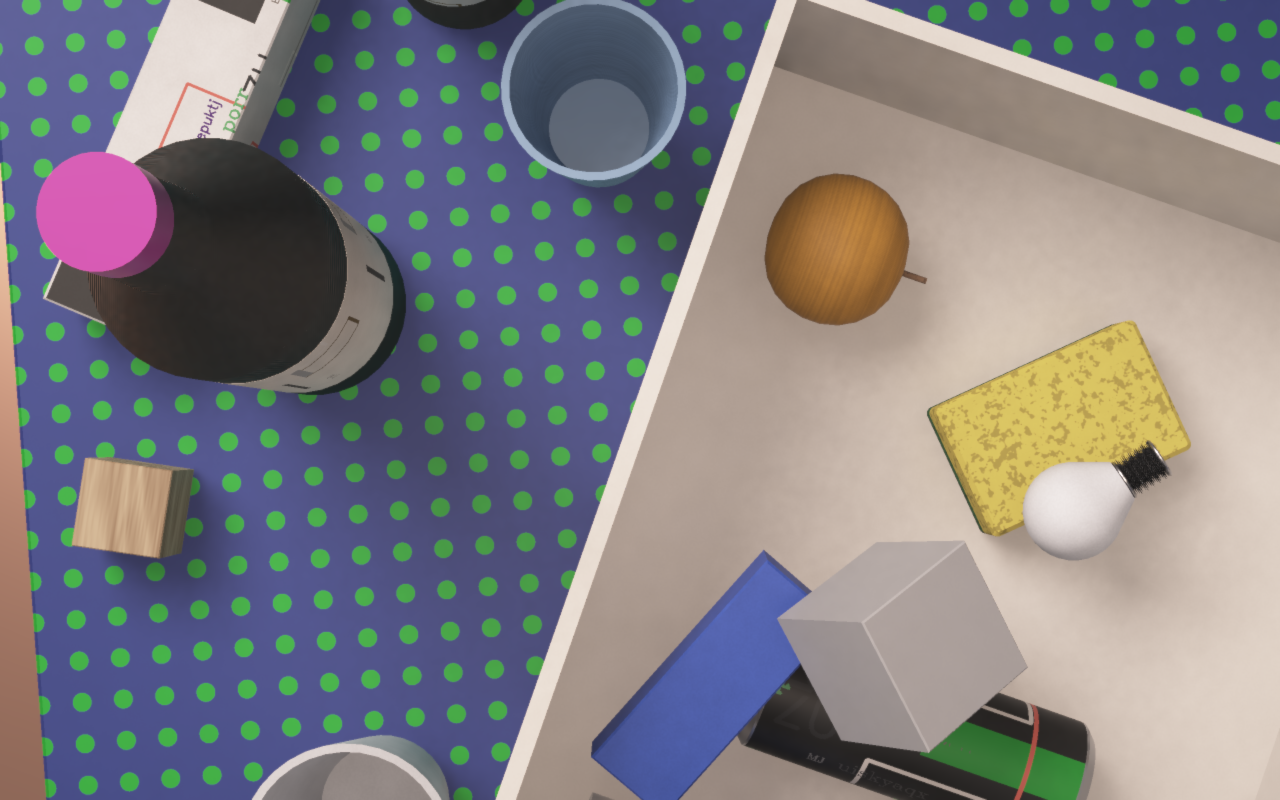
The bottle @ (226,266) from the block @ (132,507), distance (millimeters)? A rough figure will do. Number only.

227

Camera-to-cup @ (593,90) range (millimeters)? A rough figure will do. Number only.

749

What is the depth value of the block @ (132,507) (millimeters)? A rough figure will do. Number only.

714

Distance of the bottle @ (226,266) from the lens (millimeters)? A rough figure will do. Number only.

519

